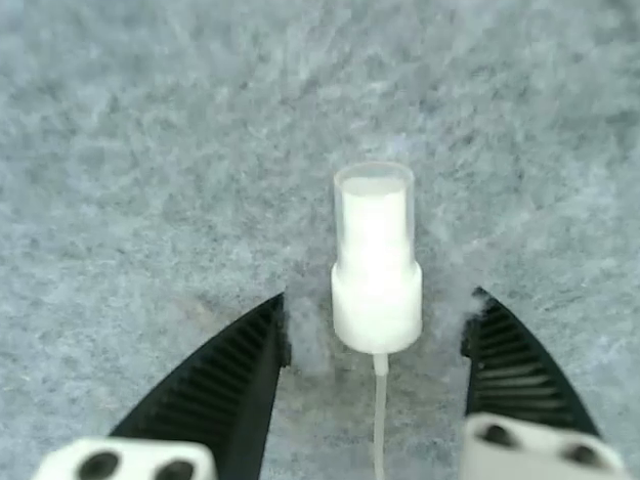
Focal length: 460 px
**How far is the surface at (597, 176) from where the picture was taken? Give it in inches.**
Depth: 4.4 inches.

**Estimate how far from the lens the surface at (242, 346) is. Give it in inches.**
Estimated at 4.2 inches.

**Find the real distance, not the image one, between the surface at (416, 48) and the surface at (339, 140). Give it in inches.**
About 1.0 inches apart.

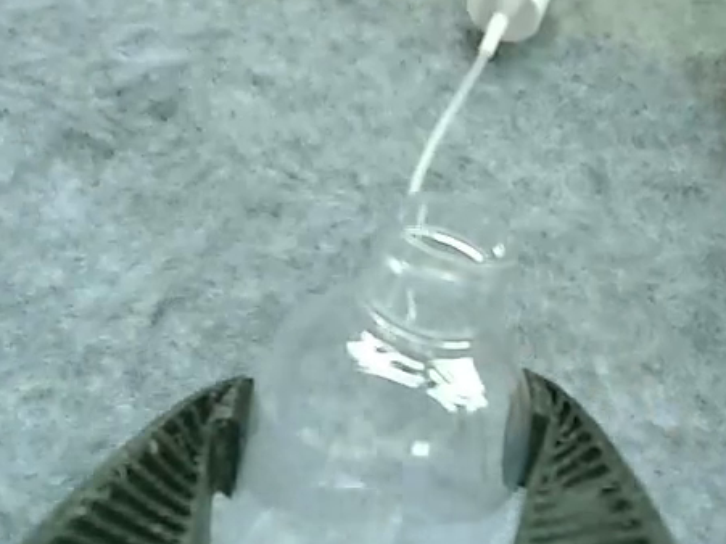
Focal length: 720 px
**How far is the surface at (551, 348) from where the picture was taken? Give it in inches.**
Depth: 7.7 inches.

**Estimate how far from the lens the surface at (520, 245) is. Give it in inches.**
Estimated at 8.1 inches.

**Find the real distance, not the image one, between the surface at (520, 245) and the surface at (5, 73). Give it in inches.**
About 6.5 inches apart.

